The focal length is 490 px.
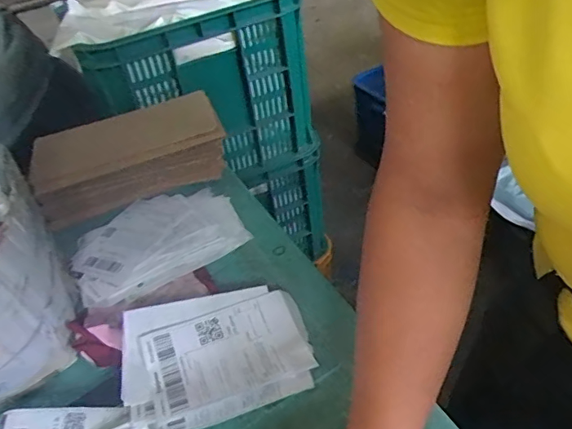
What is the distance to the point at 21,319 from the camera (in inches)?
17.78

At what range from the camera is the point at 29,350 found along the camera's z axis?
18.27 inches

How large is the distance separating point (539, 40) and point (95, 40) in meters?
0.62

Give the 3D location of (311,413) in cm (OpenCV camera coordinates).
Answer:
(2.2, 17.6, 43.3)

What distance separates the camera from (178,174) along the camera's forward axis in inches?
27.14

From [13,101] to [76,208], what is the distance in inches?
13.02

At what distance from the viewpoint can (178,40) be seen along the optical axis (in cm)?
72.1

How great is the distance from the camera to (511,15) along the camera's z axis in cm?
18.5

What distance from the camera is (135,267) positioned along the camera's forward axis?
577mm

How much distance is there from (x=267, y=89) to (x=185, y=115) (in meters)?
0.16

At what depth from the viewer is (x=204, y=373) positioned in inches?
18.34

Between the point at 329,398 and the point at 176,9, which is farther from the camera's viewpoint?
the point at 176,9

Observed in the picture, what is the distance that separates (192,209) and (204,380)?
0.840 feet

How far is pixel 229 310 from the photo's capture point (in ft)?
1.68

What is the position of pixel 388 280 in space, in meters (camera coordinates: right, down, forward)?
(0.071, 0.045, 0.337)

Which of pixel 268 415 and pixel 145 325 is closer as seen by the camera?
pixel 268 415

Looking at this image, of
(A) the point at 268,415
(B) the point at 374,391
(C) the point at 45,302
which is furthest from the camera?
(C) the point at 45,302

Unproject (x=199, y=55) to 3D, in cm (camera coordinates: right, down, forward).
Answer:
(-13.2, -24.4, 74.9)

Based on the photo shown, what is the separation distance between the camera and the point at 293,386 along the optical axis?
454 millimetres

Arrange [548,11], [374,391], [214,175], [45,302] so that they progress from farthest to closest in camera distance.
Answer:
[214,175] → [45,302] → [374,391] → [548,11]

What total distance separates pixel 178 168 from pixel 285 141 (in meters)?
0.29

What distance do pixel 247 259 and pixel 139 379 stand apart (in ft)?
0.61

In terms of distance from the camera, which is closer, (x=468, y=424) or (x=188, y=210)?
(x=468, y=424)
